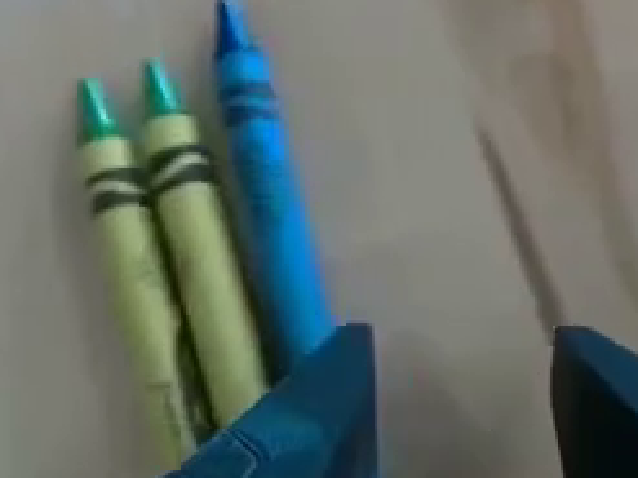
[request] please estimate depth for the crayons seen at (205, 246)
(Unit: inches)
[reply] around 5.0 inches
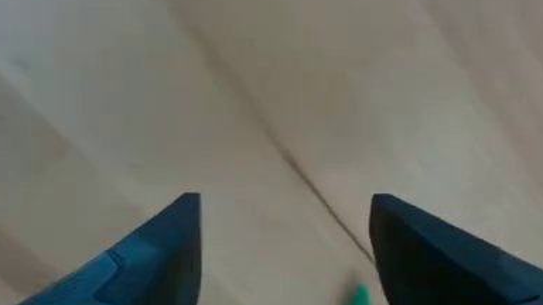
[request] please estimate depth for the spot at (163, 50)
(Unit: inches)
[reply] around 4.4 inches
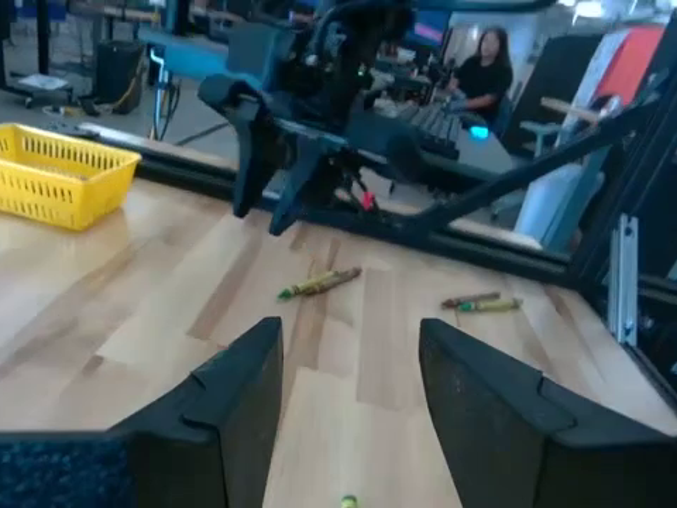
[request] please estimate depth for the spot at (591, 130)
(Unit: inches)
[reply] around 20.5 inches
